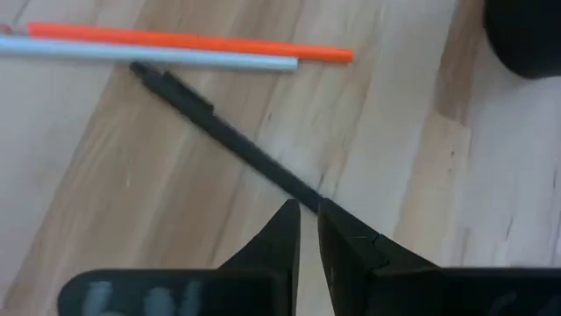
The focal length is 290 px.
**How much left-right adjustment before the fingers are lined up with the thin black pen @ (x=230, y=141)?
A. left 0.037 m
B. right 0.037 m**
A

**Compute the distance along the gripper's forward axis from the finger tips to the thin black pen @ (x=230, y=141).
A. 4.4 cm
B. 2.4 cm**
A

